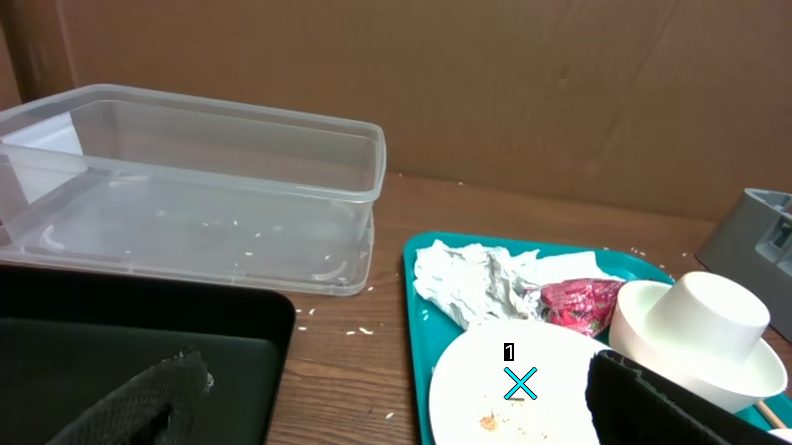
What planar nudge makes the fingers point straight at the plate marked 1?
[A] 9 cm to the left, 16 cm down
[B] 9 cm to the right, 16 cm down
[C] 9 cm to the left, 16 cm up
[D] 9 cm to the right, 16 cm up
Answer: B
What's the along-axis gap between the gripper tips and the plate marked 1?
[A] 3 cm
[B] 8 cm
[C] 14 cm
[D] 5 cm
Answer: C
